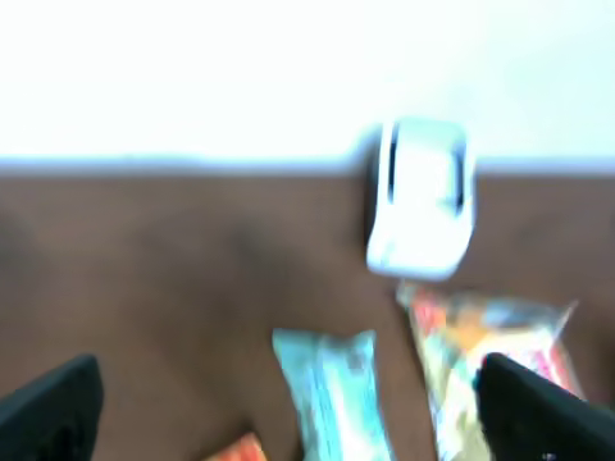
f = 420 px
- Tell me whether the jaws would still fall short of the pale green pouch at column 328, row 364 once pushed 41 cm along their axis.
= no
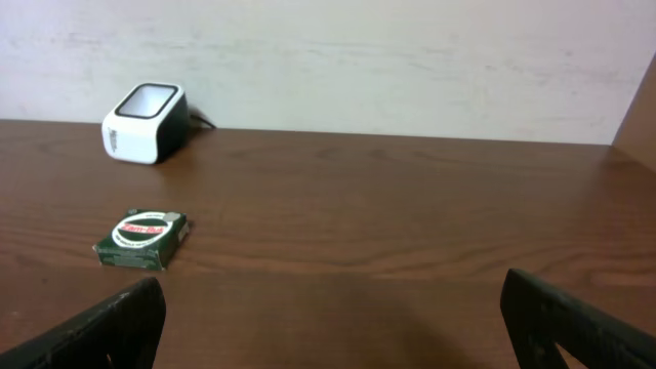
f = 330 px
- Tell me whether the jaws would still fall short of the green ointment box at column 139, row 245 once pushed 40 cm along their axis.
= no
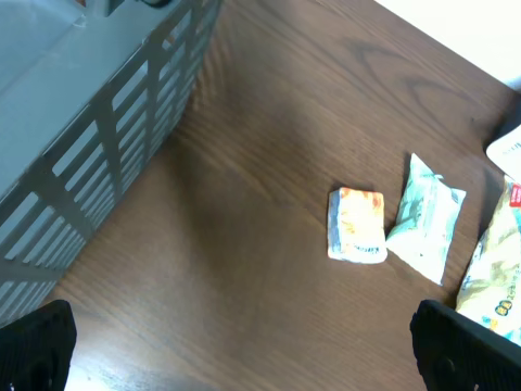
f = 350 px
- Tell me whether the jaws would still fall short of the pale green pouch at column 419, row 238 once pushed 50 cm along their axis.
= no
